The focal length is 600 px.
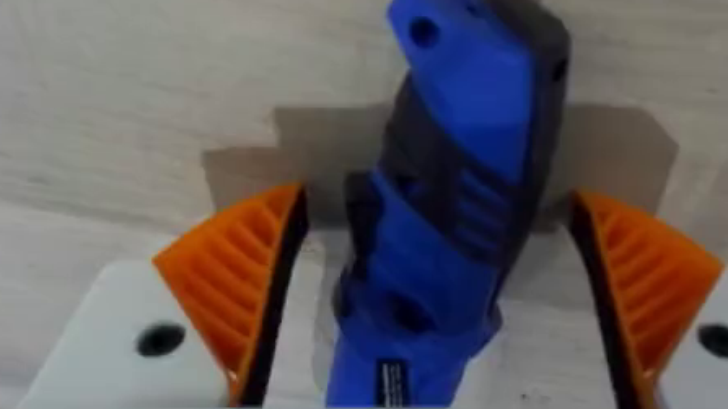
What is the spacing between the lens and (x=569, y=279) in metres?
0.219

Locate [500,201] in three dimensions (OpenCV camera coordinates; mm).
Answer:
(36, -1, 155)

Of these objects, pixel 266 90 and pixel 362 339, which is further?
pixel 362 339

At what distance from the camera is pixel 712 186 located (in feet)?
0.614

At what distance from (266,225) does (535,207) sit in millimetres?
80

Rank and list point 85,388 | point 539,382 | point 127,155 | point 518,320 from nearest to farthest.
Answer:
point 85,388 < point 127,155 < point 518,320 < point 539,382

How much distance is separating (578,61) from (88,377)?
144mm

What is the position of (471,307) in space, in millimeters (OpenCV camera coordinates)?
(33, 32, 182)

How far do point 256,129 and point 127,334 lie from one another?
79 mm

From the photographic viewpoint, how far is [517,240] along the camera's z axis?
0.173 meters

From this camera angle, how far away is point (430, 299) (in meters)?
0.176

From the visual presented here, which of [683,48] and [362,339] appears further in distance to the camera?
[362,339]

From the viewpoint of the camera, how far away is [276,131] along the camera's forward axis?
19.1 cm

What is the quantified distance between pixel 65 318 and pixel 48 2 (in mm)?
138

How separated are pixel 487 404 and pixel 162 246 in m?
0.158

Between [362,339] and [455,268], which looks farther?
[362,339]

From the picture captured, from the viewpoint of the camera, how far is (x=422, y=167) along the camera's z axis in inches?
6.04

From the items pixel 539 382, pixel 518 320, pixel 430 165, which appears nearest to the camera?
pixel 430 165

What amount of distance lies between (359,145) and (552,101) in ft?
0.205

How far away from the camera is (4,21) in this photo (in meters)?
0.177

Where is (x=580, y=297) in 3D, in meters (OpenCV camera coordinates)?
(0.084, 0.036, 0.225)

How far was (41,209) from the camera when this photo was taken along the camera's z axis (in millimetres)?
221

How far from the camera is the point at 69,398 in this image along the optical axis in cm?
12.0
